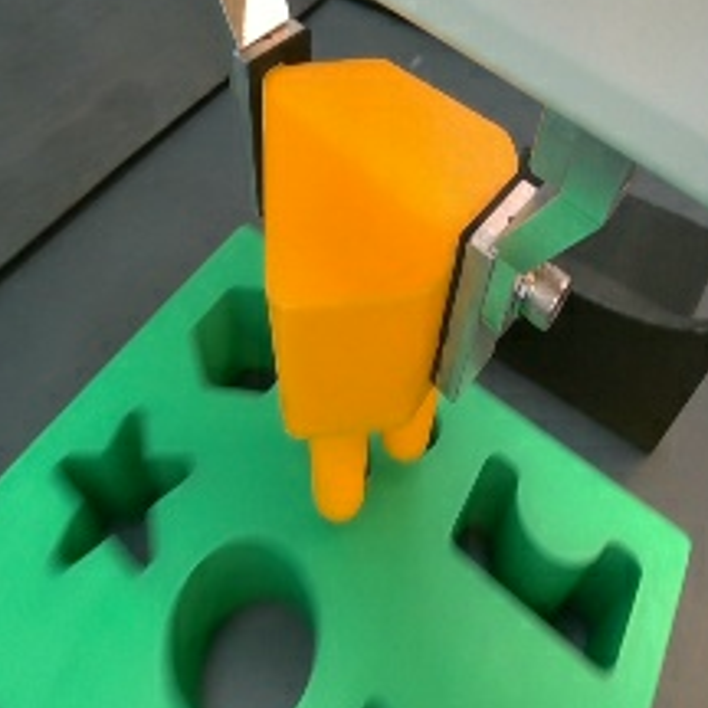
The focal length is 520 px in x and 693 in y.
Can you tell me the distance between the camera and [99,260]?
33.4 cm

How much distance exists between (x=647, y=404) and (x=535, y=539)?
103mm

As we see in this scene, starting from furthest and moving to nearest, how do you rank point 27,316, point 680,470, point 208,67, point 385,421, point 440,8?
point 208,67 > point 27,316 > point 680,470 > point 385,421 > point 440,8

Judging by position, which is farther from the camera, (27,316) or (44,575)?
(27,316)

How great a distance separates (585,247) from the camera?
12.93 inches

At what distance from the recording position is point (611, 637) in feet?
0.628

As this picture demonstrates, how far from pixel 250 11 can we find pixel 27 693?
0.578ft

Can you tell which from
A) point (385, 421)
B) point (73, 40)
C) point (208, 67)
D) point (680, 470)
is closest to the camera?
point (385, 421)

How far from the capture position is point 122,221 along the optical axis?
13.92 inches

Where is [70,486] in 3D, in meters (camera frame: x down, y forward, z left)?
(0.043, 0.215, 0.123)

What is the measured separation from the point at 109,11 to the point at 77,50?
0.034 meters

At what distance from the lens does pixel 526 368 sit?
291 mm

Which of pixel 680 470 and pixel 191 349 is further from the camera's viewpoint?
pixel 680 470

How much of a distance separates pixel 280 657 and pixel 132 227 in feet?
0.798

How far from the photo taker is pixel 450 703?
16.6cm

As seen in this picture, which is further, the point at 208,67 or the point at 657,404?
the point at 208,67

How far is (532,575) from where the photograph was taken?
8.09 inches

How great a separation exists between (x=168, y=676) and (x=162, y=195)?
27.1 centimetres

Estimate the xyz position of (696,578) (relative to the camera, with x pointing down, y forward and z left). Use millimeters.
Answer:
(78, 241, -158)

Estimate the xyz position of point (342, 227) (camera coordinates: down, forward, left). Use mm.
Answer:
(-21, 114, 3)

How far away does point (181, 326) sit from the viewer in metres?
0.243

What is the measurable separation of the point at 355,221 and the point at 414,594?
11.2cm

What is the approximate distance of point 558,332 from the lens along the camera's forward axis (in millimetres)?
266
